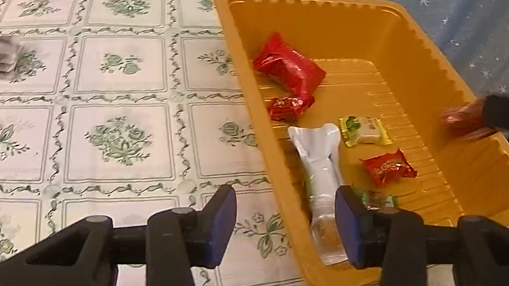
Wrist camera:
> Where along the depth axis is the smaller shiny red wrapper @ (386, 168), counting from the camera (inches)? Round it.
12 in
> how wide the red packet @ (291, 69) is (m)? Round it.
0.03 m
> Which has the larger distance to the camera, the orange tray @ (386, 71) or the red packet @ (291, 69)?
the orange tray
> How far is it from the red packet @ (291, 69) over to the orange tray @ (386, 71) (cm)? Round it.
13 cm
